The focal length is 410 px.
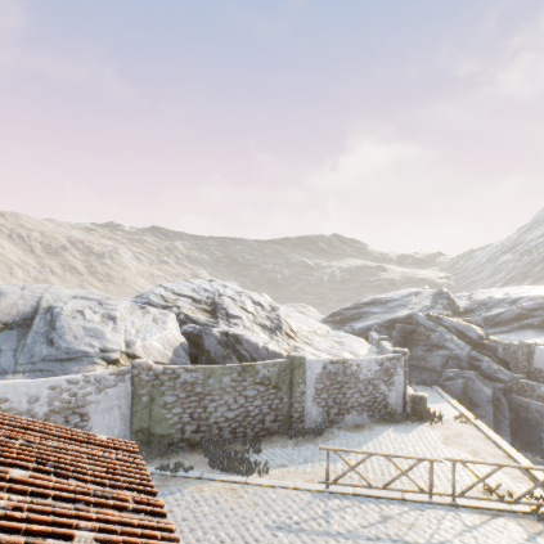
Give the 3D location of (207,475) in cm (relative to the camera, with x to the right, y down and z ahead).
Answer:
(-202, 639, 1254)

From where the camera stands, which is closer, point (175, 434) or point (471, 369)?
point (175, 434)

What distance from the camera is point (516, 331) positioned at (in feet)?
110

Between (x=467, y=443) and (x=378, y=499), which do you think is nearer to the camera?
(x=378, y=499)

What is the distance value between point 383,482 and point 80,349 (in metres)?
11.3

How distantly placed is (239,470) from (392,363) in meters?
9.54

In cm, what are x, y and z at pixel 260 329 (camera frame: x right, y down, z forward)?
(-74, 358, 2449)

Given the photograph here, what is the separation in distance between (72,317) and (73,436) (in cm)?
1169

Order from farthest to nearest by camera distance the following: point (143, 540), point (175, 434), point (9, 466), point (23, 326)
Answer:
point (23, 326), point (175, 434), point (9, 466), point (143, 540)

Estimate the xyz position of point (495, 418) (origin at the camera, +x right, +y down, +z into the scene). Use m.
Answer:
(13.20, 8.81, 24.60)

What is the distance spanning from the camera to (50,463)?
4.93 m

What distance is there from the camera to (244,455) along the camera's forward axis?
14317mm

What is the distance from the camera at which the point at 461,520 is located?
10693 mm

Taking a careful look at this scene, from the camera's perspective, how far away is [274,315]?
2676 cm

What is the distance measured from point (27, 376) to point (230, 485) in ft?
24.9

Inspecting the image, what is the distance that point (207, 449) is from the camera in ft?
46.9

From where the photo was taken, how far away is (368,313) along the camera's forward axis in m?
37.6

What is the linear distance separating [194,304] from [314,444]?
12.5 m

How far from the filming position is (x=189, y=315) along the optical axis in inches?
894

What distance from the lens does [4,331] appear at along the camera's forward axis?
15.8 meters

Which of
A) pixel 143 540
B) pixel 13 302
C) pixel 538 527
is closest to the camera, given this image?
pixel 143 540

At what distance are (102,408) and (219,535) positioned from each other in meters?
6.11

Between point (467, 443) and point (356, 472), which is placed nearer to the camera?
point (356, 472)
